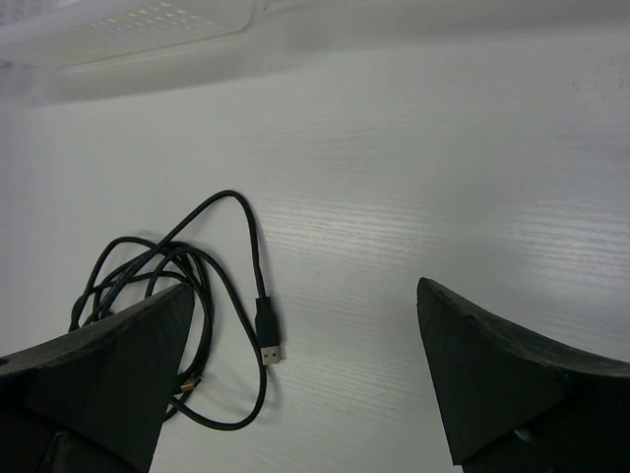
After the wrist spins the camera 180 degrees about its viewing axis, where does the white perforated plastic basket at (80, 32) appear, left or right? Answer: right
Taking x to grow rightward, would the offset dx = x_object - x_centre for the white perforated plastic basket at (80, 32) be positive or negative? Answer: negative
